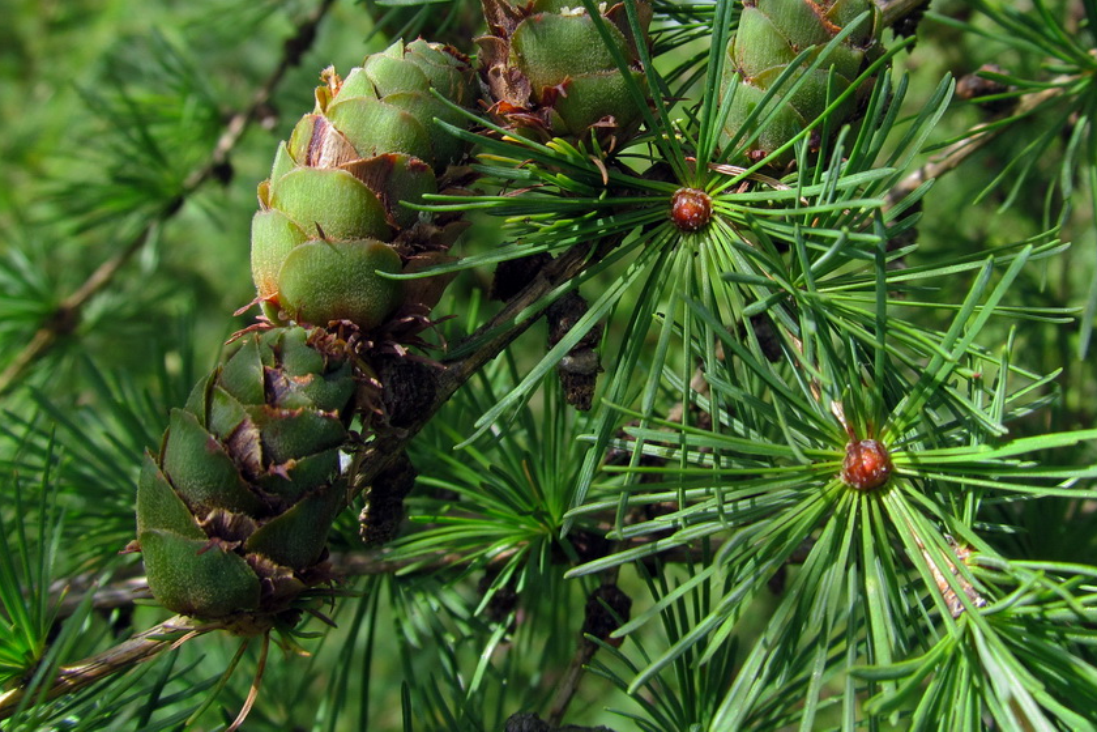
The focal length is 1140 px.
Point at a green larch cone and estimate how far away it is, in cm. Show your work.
Location: (250, 481)
Endpoints: (193, 615), (311, 331)
Size in the image = sqrt((311 - 193)**2 + (615 - 331)**2) = 308 px
Real size ~ 2.7 cm
Distance from the camera = focal length * real size / size in the image = 1140 * 2.7 / 308 = 10.0 cm
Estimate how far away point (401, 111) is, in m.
0.107
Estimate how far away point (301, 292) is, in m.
0.103
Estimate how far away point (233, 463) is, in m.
0.100
